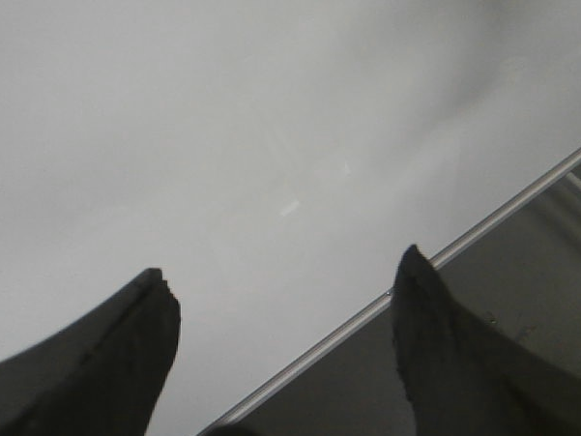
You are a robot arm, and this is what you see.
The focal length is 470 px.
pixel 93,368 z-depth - 78 millimetres
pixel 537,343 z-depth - 1069 millimetres
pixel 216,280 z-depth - 359 millimetres
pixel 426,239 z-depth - 450 millimetres
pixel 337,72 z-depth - 327 millimetres
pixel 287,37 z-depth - 299 millimetres
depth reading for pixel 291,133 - 332 millimetres
